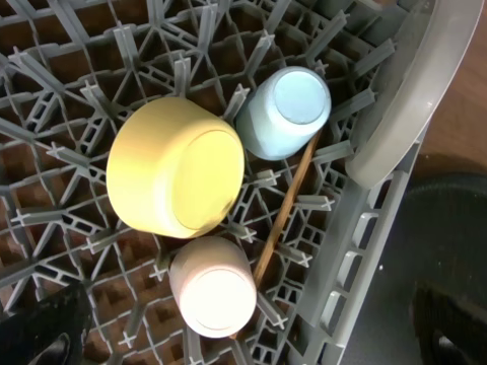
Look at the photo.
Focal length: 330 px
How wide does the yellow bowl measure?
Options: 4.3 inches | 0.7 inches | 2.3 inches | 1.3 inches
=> 4.3 inches
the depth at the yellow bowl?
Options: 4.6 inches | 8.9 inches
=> 8.9 inches
